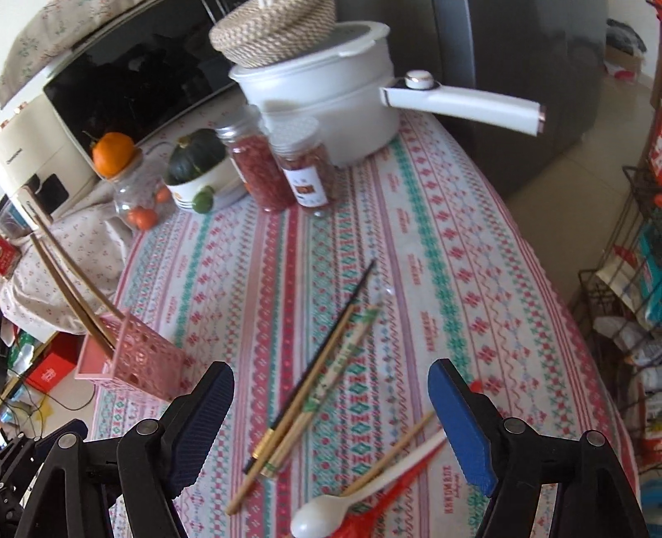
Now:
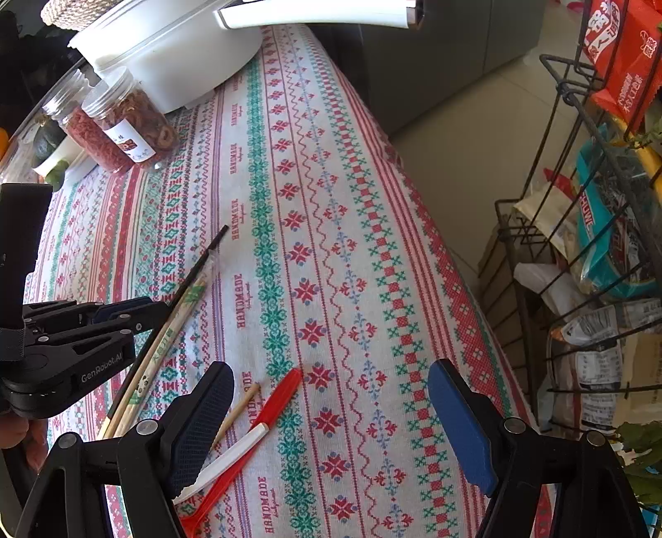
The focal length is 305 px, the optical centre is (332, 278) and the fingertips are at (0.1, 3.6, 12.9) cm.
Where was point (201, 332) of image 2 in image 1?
[393, 355]
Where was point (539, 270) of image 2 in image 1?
[612, 320]
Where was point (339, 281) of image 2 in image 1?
[502, 320]
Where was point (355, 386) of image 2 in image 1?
[517, 390]
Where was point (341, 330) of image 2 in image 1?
[507, 353]
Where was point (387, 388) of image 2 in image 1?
[539, 389]
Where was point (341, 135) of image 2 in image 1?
[487, 215]
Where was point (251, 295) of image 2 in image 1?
[437, 328]
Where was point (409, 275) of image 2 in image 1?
[547, 316]
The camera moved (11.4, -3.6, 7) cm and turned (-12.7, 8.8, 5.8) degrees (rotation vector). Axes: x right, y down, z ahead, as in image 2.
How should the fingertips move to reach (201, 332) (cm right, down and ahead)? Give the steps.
In image 1: (393, 355)
Lens distortion: too large to triangulate
Estimated depth ~ 20.9 cm
Right of the camera ~ -9.7 cm
Down from the camera ~ 4.1 cm
Offset = (right, down, depth) - fingertips = (-9.7, 4.1, 20.9) - (0.1, 3.6, 12.9) = (-9.8, 0.5, 8.0) cm
Would the fingertips close on that exact spot? no
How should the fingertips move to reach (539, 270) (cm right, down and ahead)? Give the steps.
In image 1: (612, 320)
Lens distortion: too large to triangulate
Estimated depth ~ 23.7 cm
Right of the camera ~ 19.4 cm
Down from the camera ~ -0.7 cm
Offset = (right, down, depth) - fingertips = (19.4, -0.7, 23.7) - (0.1, 3.6, 12.9) = (19.3, -4.3, 10.8) cm
Would the fingertips close on that exact spot? no
